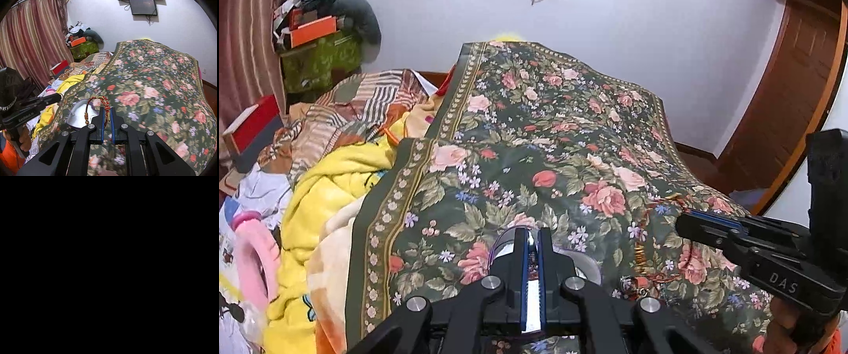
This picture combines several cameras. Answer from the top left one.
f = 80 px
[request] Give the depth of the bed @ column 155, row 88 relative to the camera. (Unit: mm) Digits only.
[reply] 253
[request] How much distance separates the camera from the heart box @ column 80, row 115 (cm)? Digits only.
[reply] 23.7
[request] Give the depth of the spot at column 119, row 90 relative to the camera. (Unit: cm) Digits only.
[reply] 27.0
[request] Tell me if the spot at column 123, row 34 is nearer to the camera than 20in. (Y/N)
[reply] N
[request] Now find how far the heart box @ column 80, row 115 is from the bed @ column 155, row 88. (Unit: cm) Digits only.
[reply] 26.4
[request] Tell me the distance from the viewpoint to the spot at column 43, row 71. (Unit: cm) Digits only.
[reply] 131.2
